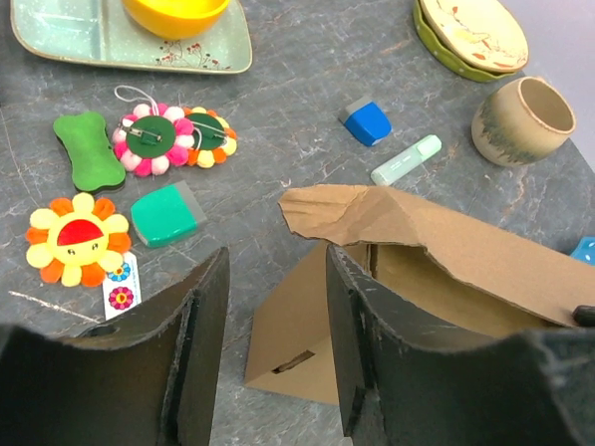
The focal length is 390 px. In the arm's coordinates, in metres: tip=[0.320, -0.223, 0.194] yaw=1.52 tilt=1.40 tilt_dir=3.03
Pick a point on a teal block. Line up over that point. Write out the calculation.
Teal block: at (164, 216)
Going straight down, the gripper lands at: (201, 342)
Offset right in the picture ≈ -0.043 m
Offset up in the picture ≈ 0.090 m
Picture right, in the arm's axes = (cos(yaw), sin(yaw)) = (cos(1.52), sin(1.52)) = (0.051, 0.999)
Picture up, in the arm's axes = (-sin(yaw), cos(yaw)) = (-0.999, 0.051)
Move = offset right * picture right + offset up * picture up = -0.043 * (0.051, 0.999) + 0.090 * (-0.999, 0.051) = (-0.092, -0.038) m
Goal = tip + move = (0.320, -0.223) + (-0.092, -0.038) = (0.228, -0.261) m
Distance to move = sqrt((-0.092)^2 + (-0.038)^2) = 0.100 m
Lined up already (within 0.02 m)? 0.100 >= 0.02, so no
